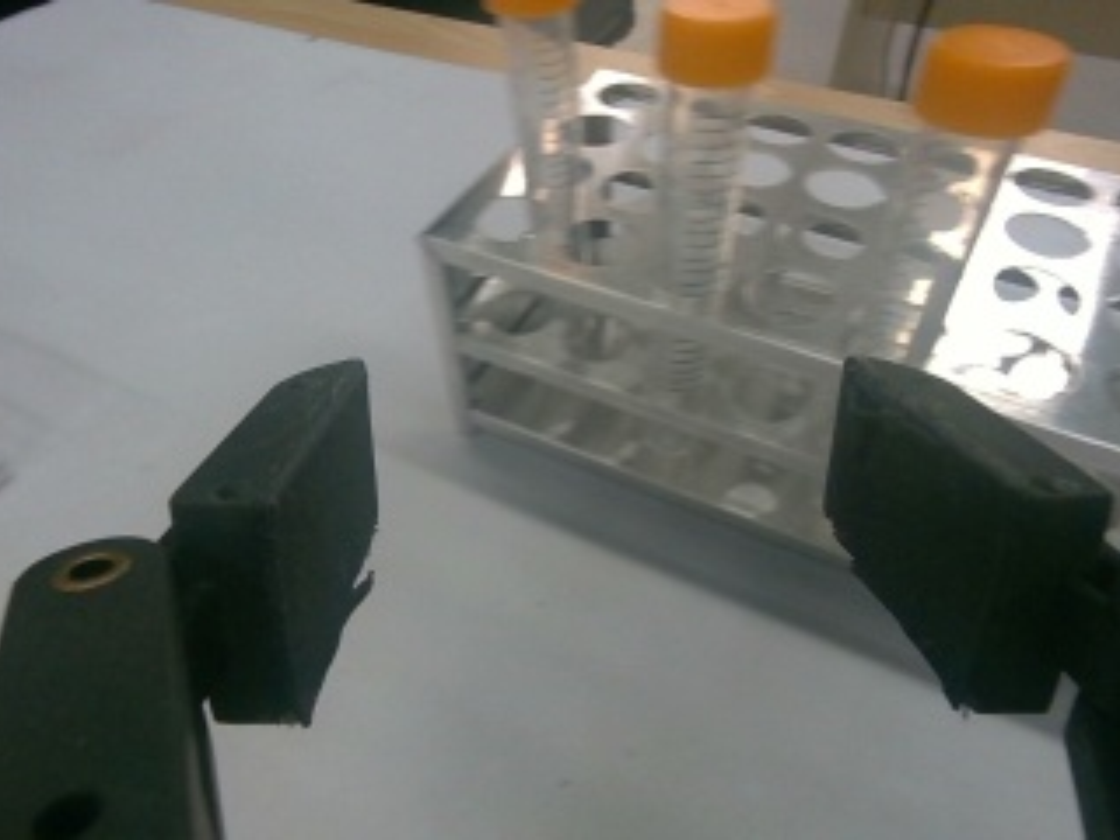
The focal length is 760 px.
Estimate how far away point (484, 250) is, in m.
0.18
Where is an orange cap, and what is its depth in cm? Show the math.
Pixel: (995, 71)
Edges: (927, 68), (1054, 93)
Span in the image = sqrt((1054 - 927)^2 + (93 - 68)^2) = 129 px
True span: about 1.9 cm
Distance from the camera = focal length * true span / span in the image = 760 * 1.9 / 129 = 11.2 cm
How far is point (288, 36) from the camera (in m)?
0.46
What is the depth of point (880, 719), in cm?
17.4
